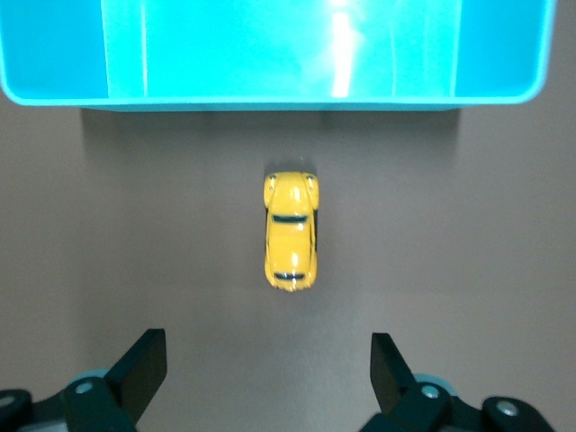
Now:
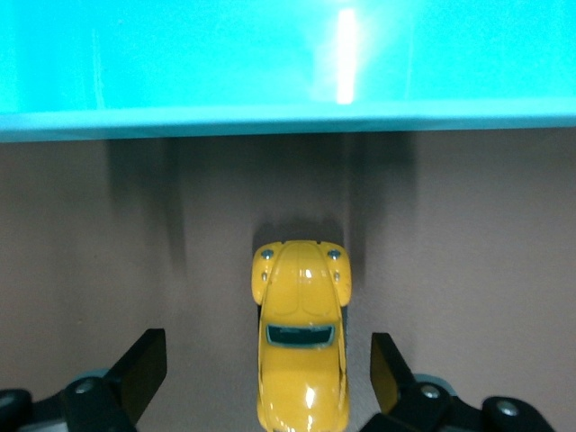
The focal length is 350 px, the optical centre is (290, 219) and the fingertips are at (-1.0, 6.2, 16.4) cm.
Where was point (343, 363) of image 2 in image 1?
[313, 238]
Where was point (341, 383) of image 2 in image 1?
[312, 247]
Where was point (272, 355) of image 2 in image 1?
[274, 228]
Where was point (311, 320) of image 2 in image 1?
[296, 212]
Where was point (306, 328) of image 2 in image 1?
[293, 216]
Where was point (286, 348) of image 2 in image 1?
[282, 224]
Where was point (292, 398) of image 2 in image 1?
[284, 251]
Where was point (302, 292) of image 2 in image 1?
[292, 198]
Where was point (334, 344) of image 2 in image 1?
[308, 225]
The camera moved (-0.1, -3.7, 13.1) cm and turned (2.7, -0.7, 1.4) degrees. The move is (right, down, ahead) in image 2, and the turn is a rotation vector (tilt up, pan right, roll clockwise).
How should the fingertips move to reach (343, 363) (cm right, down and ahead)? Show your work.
Match in image 1: (313, 238)
Lens distortion: small
Corrected for the turn = (313, 238) rotated by (-2.7, 0.7, -1.4) degrees = (318, 254)
Shift in y = 254 − 363 = -109 px
Pixels from centre = 254 − 219 = 35 px
Depth = (focal length × move down − pixels from centre × move ahead) / shift = (350 × (-3.7) − 35 × 13.1) / (-109) = (-1295 − 458.5) / (-109) = -1753.5 / (-109) = 16.1 cm
Right of the camera = (x − centre x) × depth / focal length = (343 − 290) × 16.1 / 350 = 2.4 cm
Down from the camera = (y − centre y) × depth / focal length = (363 − 219) × 16.1 / 350 = 6.6 cm
Offset = (right, down, depth) − fingertips = (2.4, 6.6, 16.1) − (-1.0, 6.2, 16.4) = (3.4, 0.4, -0.3) cm
Is that point where the fingertips would close? maybe
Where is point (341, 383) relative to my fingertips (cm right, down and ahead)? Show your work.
Match in image 1: (312, 247)
Lens distortion: small
Corrected for the turn = (312, 247) rotated by (-2.7, 0.7, -1.4) degrees = (317, 263)
Shift in y = 263 − 383 = -120 px
Pixels from centre = 263 − 219 = 44 px
Depth = (focal length × move down − pixels from centre × move ahead) / shift = (350 × (-3.7) − 44 × 13.1) / (-120) = (-1295 − 576.4) / (-120) = -1871.4 / (-120) = 15.6 cm
Right of the camera = (x − centre x) × depth / focal length = (341 − 290) × 15.6 / 350 = 2.3 cm
Down from the camera = (y − centre y) × depth / focal length = (383 − 219) × 15.6 / 350 = 7.3 cm
Offset = (right, down, depth) − fingertips = (2.3, 7.3, 15.6) − (-1.0, 6.2, 16.4) = (3.3, 1.1, -0.8) cm
Is that point where the fingertips would close? maybe
